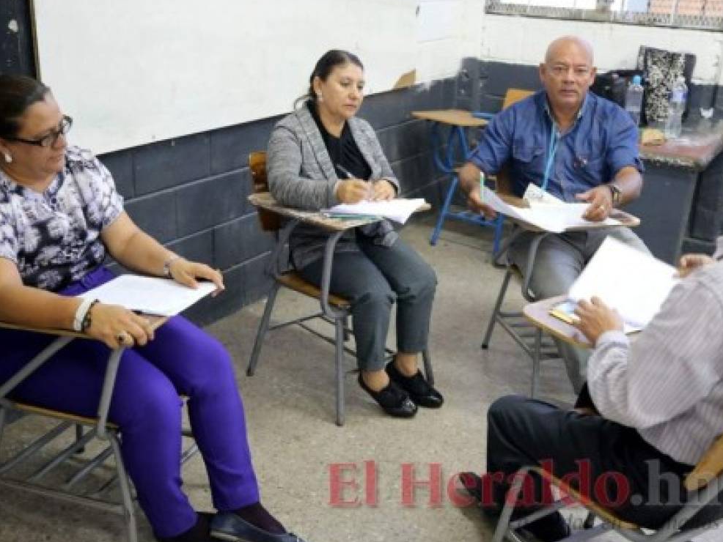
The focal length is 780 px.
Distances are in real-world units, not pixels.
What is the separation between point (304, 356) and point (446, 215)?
173 centimetres

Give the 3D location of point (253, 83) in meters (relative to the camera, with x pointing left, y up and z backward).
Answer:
(0.41, 0.72, -2.99)

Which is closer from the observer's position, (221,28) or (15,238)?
(15,238)

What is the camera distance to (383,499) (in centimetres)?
216

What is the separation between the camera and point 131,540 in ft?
6.05

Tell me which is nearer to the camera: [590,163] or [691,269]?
[691,269]

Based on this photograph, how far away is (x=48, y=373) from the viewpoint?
1776mm

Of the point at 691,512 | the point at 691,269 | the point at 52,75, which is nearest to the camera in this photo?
the point at 691,512

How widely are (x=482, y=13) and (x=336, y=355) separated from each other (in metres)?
2.69

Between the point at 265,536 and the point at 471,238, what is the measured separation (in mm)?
2789

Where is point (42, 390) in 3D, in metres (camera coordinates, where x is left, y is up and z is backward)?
(0.72, -0.27, -1.78)

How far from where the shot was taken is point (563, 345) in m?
2.37

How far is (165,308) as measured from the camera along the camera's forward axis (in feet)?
5.57

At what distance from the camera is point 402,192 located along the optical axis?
442 centimetres

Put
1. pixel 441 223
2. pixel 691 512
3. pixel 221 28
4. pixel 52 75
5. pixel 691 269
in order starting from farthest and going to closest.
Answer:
pixel 441 223, pixel 221 28, pixel 52 75, pixel 691 269, pixel 691 512

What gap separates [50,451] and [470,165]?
1.66 m

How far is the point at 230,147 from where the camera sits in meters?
3.01

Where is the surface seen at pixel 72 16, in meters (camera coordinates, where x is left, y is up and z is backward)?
(0.82, 0.72, -2.24)

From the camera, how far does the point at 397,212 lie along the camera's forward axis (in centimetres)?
235

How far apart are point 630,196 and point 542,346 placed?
66 cm

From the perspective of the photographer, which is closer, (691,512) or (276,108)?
(691,512)

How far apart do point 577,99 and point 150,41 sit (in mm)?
1454

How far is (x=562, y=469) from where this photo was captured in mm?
1606
